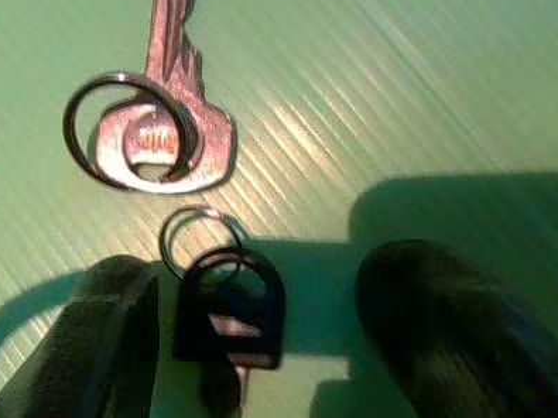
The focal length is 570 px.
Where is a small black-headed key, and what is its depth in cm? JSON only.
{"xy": [228, 329], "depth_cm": 11.0}
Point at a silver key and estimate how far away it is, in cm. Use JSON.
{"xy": [137, 132], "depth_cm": 10.9}
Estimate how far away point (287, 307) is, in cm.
11.1
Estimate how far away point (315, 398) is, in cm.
10.8
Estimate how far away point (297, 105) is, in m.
0.114
